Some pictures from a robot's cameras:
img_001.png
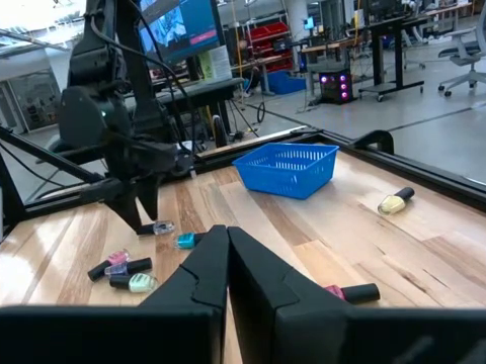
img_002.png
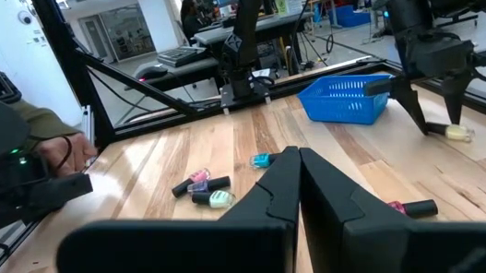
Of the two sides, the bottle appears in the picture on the right.
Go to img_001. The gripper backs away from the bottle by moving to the right.
